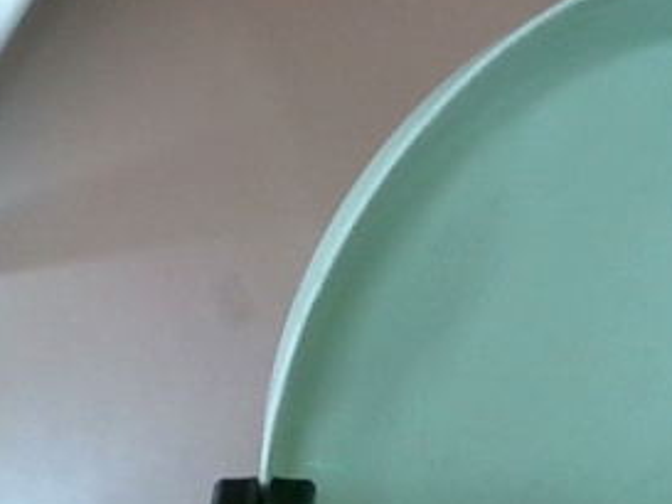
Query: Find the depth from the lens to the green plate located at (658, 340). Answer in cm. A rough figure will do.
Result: 20 cm.
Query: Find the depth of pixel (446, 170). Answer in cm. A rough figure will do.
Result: 16 cm.
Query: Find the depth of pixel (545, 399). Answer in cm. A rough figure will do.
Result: 19 cm.
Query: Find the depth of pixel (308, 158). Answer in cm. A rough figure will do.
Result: 48 cm.
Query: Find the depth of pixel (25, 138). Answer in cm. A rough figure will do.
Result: 72 cm.
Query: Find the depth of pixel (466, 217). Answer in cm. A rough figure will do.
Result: 17 cm.
